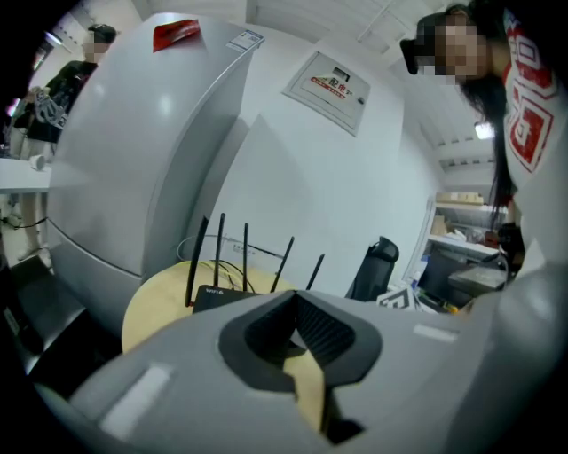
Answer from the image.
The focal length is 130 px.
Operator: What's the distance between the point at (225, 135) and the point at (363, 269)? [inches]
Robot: 48.8 inches.
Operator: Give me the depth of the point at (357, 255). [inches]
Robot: 28.9 inches.
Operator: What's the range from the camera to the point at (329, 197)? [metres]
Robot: 0.644 metres.
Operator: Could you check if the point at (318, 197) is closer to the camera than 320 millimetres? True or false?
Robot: False.
